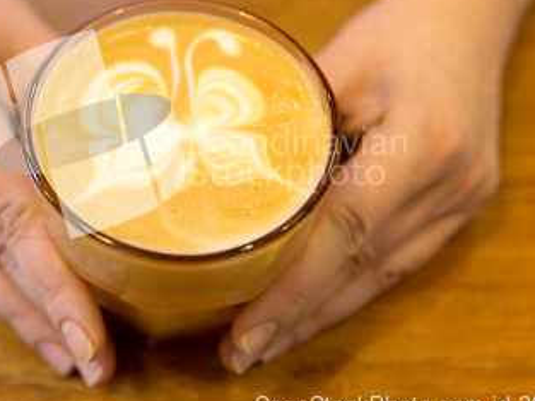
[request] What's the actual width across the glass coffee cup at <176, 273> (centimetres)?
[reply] 9.2
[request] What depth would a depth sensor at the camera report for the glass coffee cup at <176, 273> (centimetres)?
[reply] 23.1
